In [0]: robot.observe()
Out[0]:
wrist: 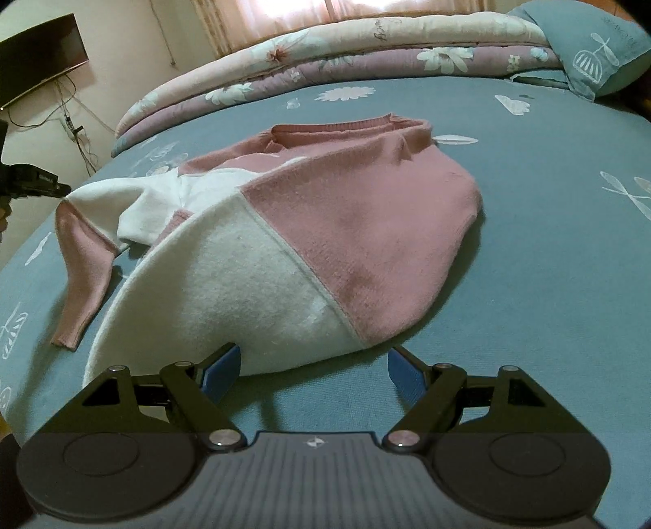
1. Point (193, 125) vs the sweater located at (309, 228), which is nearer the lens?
the sweater located at (309, 228)
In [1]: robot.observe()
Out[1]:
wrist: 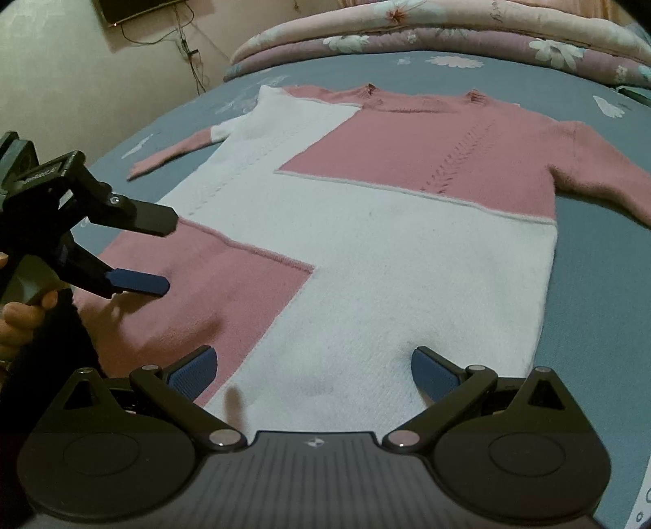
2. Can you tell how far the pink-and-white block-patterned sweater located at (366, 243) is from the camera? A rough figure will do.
approx. 21 cm
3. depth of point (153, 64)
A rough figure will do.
approx. 125 cm
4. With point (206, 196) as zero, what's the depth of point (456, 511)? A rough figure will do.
approx. -30 cm
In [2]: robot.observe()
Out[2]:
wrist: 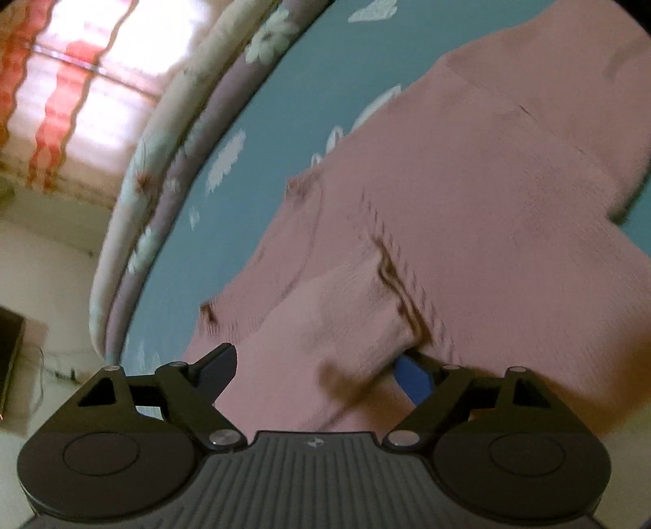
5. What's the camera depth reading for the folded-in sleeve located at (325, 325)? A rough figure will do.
approx. 20 cm
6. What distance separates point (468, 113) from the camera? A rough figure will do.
approx. 15 cm
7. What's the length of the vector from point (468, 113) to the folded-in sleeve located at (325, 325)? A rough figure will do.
approx. 17 cm
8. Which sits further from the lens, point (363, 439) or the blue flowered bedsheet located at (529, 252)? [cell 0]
the blue flowered bedsheet located at (529, 252)
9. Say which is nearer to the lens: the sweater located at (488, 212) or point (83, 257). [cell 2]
the sweater located at (488, 212)
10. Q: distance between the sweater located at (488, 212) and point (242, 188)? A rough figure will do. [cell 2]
approx. 37 cm
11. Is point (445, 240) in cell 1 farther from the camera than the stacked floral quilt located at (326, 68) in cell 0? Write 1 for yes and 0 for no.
0
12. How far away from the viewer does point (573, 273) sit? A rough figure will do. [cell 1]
approx. 15 cm
